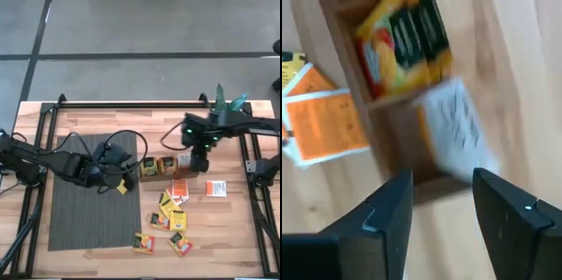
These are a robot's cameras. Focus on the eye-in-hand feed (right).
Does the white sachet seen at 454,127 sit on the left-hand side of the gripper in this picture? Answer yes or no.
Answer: no
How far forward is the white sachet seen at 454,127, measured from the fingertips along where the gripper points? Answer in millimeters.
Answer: 70 mm
